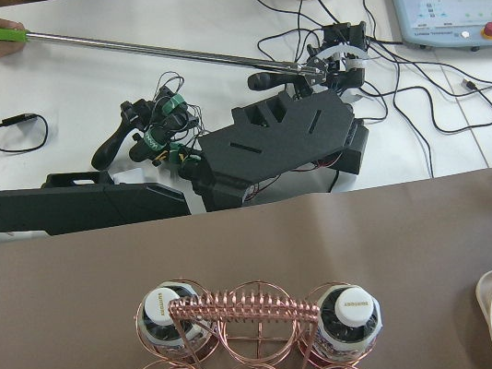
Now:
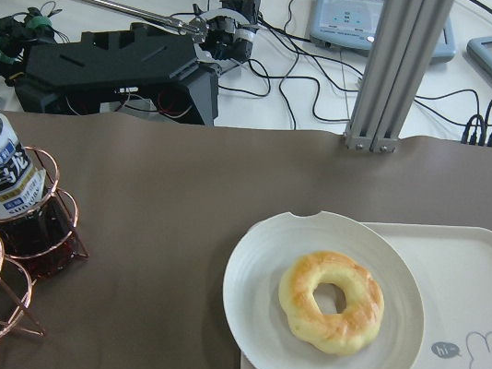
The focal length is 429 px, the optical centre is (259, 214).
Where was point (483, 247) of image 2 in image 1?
out of view
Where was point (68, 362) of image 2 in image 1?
out of view
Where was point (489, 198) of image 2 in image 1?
out of view
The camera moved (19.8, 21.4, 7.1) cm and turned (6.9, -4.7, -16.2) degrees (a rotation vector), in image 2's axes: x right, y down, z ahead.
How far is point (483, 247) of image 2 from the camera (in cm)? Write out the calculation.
Same point in image 1: out of view, so can't triangulate
Depth by eye ≈ 47.4 cm
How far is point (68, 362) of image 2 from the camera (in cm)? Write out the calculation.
Same point in image 1: out of view, so can't triangulate
Depth by eye ≈ 39.1 cm
